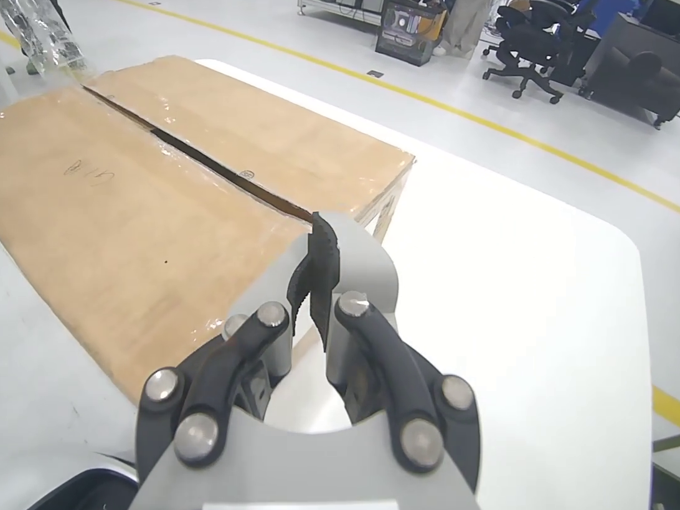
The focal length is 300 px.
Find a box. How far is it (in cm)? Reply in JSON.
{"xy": [140, 240], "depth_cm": 16.4}
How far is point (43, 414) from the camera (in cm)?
71.2
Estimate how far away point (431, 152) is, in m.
0.55
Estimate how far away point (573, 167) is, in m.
1.78
